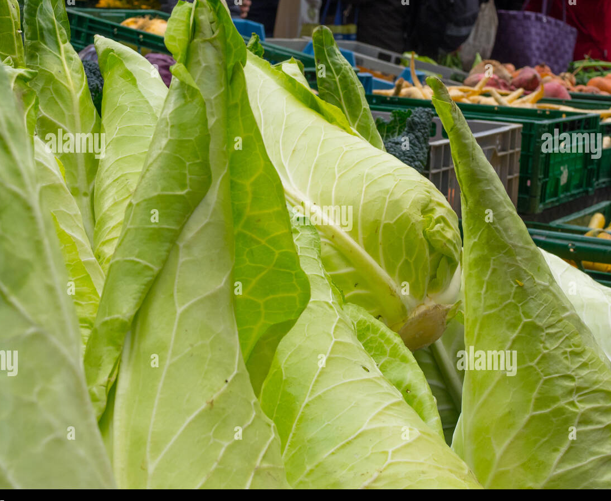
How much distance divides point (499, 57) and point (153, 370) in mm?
6636

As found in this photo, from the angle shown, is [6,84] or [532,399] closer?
[6,84]

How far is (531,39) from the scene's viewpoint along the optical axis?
6.18m

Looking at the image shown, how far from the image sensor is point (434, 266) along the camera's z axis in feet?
3.15

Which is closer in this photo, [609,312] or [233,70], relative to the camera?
[233,70]

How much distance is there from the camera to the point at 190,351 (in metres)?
0.47

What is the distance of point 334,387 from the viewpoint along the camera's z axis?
594mm

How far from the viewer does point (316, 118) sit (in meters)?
1.03

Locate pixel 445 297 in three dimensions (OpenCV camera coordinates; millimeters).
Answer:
(202, 68, 967)

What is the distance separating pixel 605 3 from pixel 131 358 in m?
6.73

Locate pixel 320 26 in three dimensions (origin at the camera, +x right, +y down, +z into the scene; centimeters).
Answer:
(3, -40, 118)

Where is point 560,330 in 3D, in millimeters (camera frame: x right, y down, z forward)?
(234, 73, 613)

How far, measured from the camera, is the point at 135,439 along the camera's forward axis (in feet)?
1.48

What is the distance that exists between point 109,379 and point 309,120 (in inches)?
25.2

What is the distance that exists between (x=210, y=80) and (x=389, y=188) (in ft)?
1.55

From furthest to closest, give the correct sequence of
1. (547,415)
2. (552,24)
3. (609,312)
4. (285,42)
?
(552,24) → (285,42) → (609,312) → (547,415)

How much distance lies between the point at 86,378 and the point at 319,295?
0.28 m

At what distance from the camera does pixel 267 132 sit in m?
1.04

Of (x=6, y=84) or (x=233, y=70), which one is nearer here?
(x=6, y=84)

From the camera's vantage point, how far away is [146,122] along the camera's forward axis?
80 cm

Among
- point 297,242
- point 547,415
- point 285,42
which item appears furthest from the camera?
point 285,42

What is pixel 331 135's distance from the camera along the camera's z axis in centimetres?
101

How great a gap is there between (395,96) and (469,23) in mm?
3458
